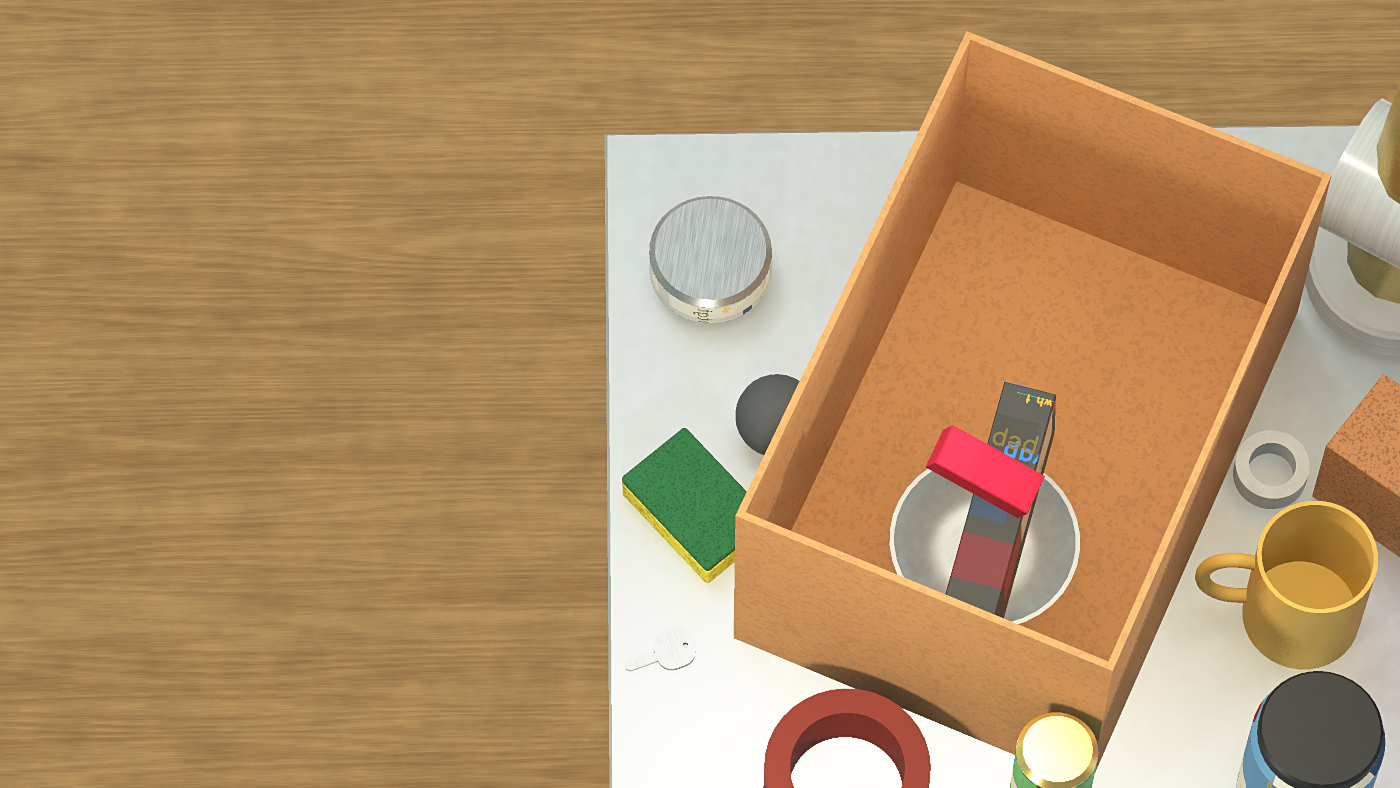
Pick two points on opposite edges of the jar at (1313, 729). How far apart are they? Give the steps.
Real size: about 8.6 cm
Edges: (1250, 729), (1383, 729)
Size in the image = 1383 - 1250 = 133 px
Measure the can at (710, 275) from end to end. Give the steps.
Real size: about 9.0 cm
Edges: (710, 196), (710, 323)
Size in the image = 323 - 196 = 127 px
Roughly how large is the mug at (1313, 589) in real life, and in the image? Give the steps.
Real size: about 9.3 cm
Edges: (1261, 534), (1356, 634)
Size in the image = sqrt((1356 - 1261)^2 + (634 - 534)^2) = 138 px
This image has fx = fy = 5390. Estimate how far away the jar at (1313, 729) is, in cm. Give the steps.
Distance = focal length * real size / size in the image = 5390 * 8.6 / 133 = 348.5 cm
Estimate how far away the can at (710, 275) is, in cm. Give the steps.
Distance = focal length * real size / size in the image = 5390 * 9.0 / 127 = 382.0 cm
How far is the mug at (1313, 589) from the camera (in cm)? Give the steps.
Distance = focal length * real size / size in the image = 5390 * 9.3 / 138 = 363.2 cm
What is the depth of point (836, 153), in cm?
378.9
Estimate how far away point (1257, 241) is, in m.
3.660
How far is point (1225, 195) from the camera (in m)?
3.620
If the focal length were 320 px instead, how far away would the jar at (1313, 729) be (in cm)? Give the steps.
Distance = focal length * real size / size in the image = 320 * 8.6 / 133 = 20.7 cm
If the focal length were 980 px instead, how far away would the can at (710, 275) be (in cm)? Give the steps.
Distance = focal length * real size / size in the image = 980 * 9.0 / 127 = 69.4 cm
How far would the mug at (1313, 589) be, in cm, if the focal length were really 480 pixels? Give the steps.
Distance = focal length * real size / size in the image = 480 * 9.3 / 138 = 32.3 cm
